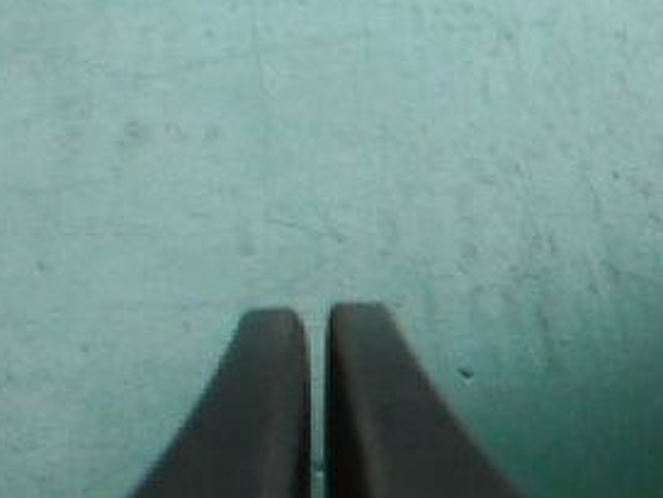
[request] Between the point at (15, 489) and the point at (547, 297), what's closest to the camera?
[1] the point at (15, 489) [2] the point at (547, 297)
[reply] 1
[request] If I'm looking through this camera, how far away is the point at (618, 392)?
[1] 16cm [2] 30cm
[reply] 2
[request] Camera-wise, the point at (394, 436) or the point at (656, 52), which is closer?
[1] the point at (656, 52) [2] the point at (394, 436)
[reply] 2
